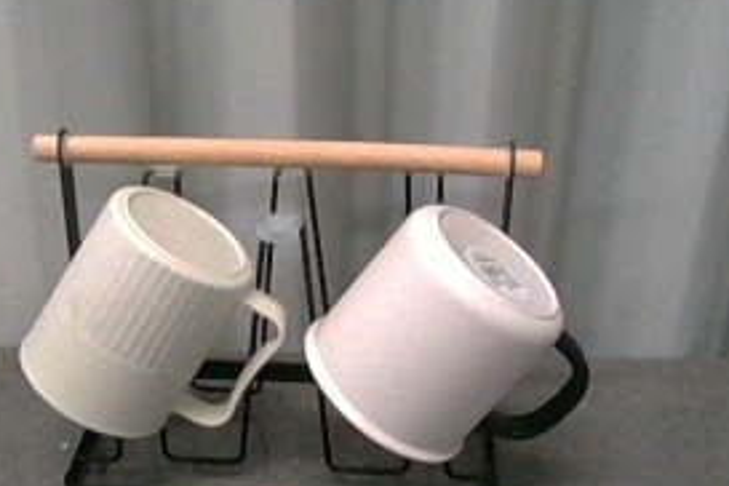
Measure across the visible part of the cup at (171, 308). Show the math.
True size ≈ 11.6 cm
Opposite edges: (97, 432), (223, 224)
Size in pixels = √((223 − 97)² + (432 − 224)²) = 243 px
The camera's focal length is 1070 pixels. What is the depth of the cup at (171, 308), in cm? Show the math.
Distance from the camera = focal length × true size ÷ size in pixels = 1070 × 11.6 ÷ 243 = 51.1 cm
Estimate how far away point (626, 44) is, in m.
0.625
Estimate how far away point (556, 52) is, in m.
0.629
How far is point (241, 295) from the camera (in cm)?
49.3
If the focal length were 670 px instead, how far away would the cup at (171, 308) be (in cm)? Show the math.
Distance from the camera = focal length × true size ÷ size in pixels = 670 × 11.6 ÷ 243 = 32.0 cm
